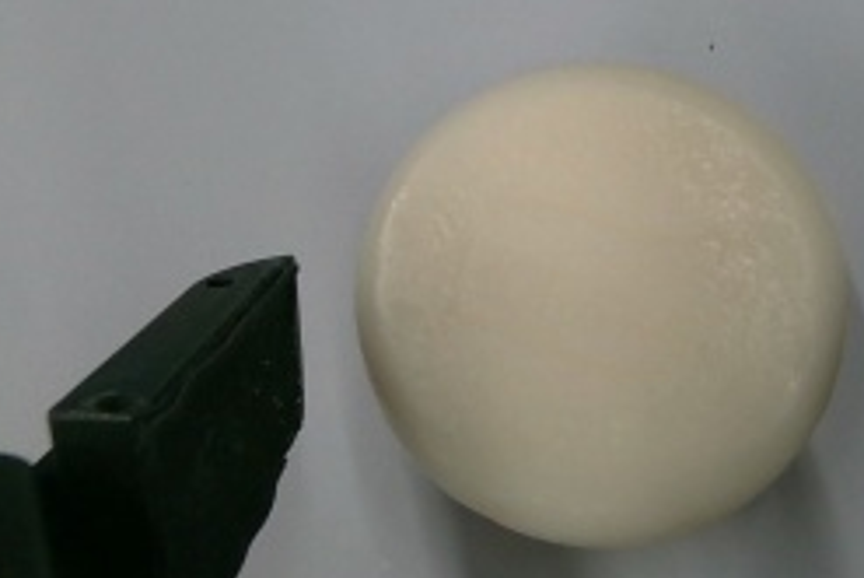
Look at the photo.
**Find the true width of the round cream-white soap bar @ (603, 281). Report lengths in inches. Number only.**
2.3

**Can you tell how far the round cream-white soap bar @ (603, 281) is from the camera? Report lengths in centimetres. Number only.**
9.2

